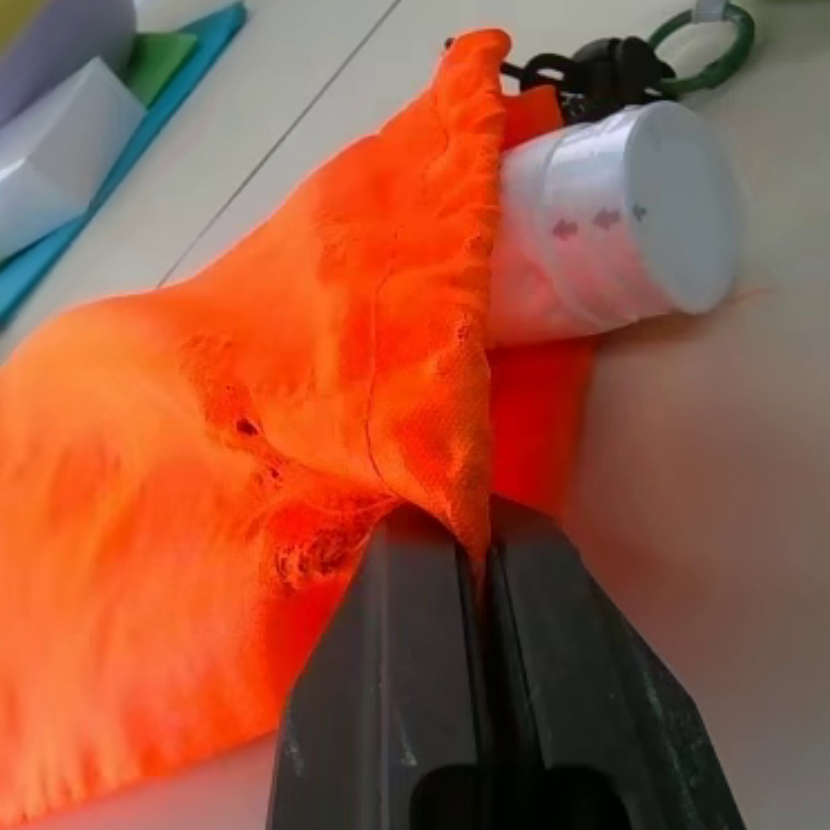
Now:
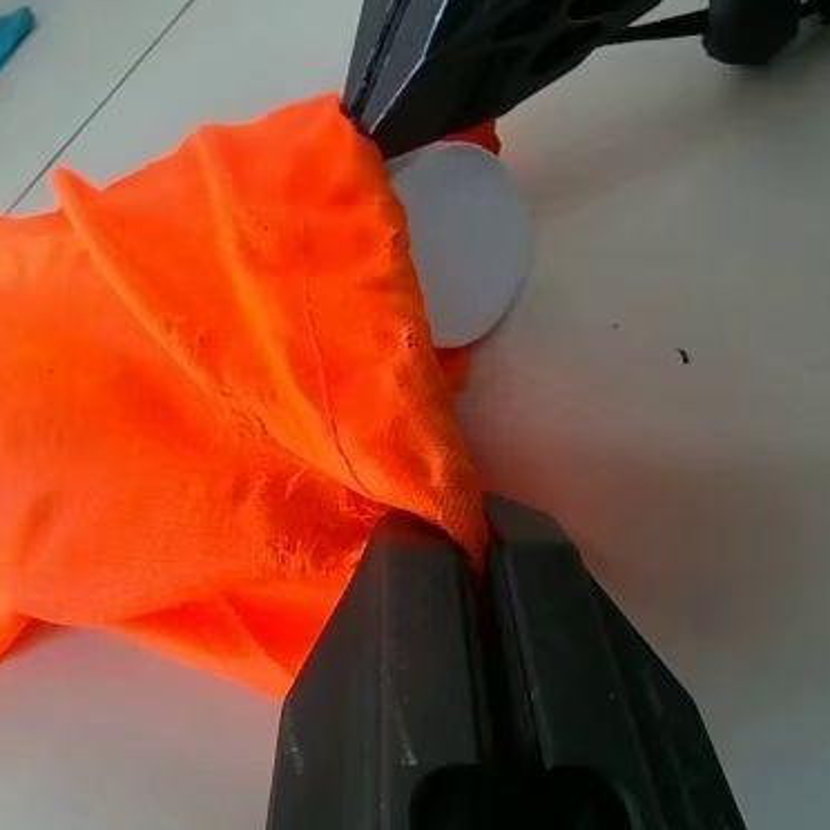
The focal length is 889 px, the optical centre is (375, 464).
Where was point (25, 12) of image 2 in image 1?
[238, 6]
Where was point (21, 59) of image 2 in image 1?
[232, 55]
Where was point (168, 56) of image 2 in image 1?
[376, 58]
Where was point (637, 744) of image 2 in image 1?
on the gripper
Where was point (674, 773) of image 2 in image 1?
on the gripper
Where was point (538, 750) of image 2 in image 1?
on the gripper
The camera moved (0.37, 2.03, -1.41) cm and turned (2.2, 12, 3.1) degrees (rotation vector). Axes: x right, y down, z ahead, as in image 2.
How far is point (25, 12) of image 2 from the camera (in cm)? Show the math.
Same point in image 1: (238, 6)
Lens distortion: too large to triangulate
Depth ≈ 44.4 cm
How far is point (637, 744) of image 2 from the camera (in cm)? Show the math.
Same point in image 1: it moves with the camera, so can't triangulate
Depth ≈ 6.3 cm
